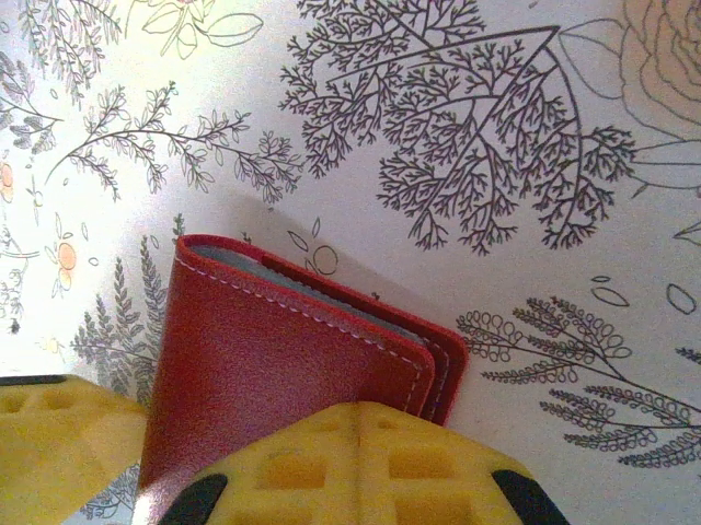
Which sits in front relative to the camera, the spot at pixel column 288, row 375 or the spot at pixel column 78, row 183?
the spot at pixel column 288, row 375
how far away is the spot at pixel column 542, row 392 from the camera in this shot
8.4 cm
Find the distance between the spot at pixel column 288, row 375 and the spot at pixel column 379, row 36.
7.8 cm
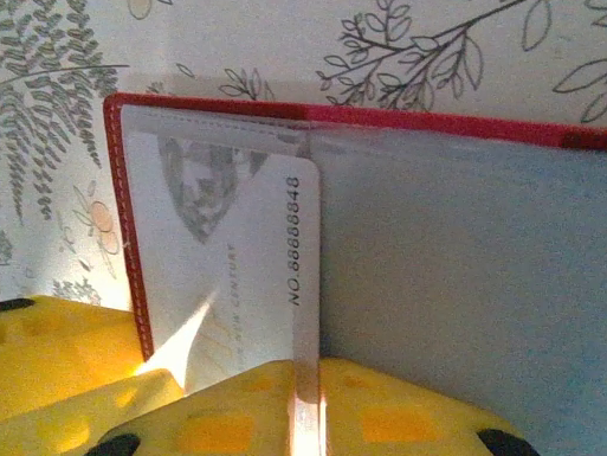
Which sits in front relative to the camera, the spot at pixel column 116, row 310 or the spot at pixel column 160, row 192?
the spot at pixel column 160, row 192
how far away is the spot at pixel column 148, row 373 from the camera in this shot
12.0 cm
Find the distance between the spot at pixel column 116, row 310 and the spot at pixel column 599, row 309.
12.7 cm
